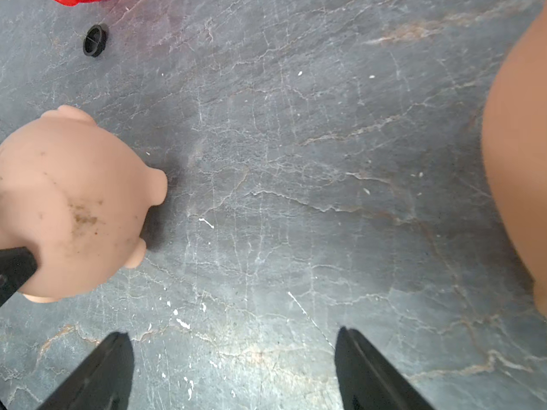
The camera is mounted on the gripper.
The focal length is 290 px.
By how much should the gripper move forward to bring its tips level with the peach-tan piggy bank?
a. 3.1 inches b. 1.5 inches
a
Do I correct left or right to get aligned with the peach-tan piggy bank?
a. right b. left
b
